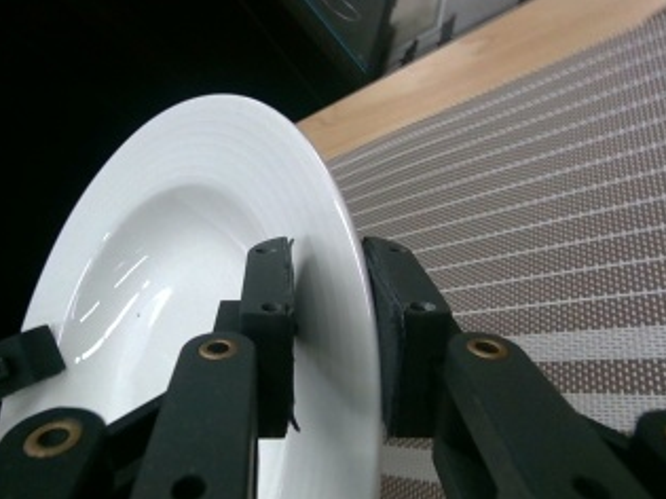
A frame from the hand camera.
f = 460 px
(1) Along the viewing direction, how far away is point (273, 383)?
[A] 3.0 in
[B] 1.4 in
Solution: A
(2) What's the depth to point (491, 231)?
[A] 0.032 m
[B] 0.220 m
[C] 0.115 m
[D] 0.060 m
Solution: B
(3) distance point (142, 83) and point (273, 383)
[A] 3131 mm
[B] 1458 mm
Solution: B
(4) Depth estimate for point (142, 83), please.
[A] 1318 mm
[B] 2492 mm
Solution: A
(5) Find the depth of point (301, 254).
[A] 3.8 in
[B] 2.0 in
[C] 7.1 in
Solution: A
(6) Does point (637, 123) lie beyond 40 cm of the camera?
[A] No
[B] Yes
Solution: A
